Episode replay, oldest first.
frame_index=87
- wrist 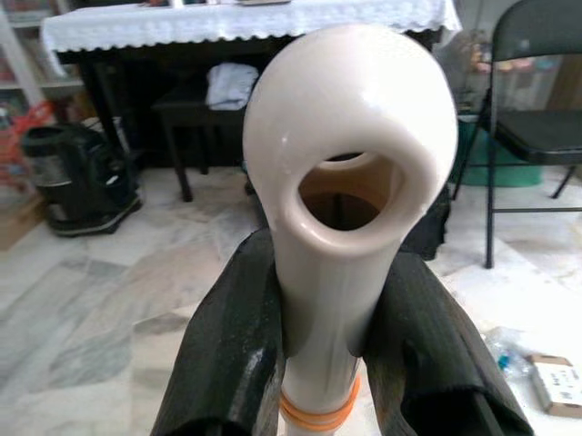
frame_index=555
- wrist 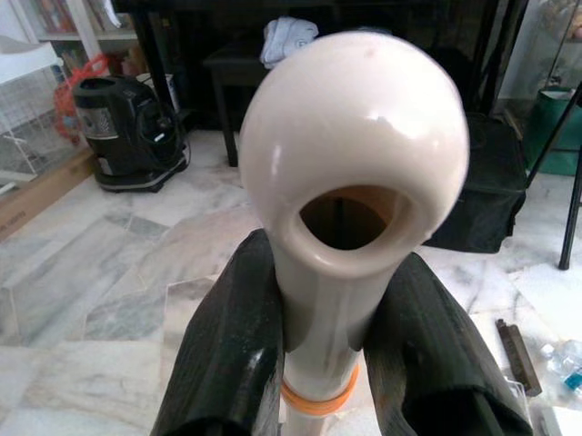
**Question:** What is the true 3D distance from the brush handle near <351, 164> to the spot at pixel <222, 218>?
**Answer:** 122.7 cm

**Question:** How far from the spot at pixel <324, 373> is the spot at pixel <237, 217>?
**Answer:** 118.9 cm

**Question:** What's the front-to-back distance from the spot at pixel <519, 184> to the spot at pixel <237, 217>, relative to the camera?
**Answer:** 32.1 cm

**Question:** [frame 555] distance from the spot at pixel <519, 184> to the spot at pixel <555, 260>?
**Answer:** 28.0 cm

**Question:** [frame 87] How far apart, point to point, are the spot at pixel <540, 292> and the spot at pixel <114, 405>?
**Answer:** 117.5 cm

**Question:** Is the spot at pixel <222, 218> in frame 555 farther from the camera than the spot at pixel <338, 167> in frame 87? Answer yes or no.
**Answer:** yes

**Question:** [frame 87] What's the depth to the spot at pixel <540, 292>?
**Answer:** 106.2 cm

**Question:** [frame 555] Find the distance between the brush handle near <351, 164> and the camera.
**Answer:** 6.1 cm

